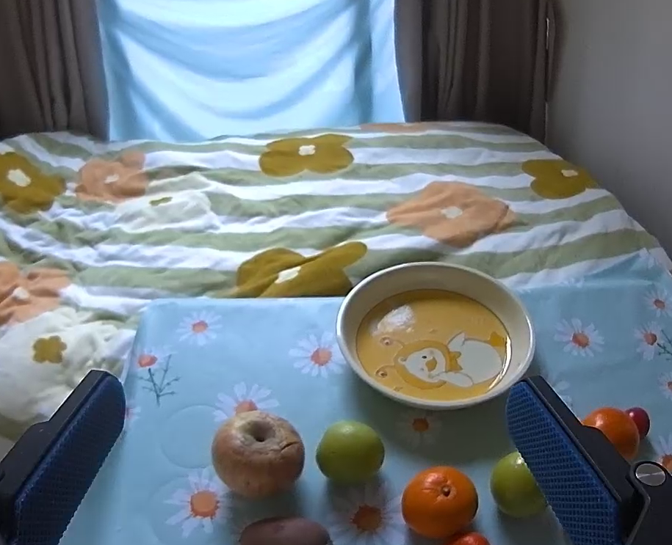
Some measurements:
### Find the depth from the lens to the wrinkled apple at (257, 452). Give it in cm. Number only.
30.4

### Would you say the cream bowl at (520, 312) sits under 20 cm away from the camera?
No

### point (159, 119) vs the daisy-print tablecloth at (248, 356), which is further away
point (159, 119)

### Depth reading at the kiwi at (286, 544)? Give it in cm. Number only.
27.0

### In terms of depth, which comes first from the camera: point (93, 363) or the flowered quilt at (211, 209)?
point (93, 363)

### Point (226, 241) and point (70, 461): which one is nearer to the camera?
point (70, 461)

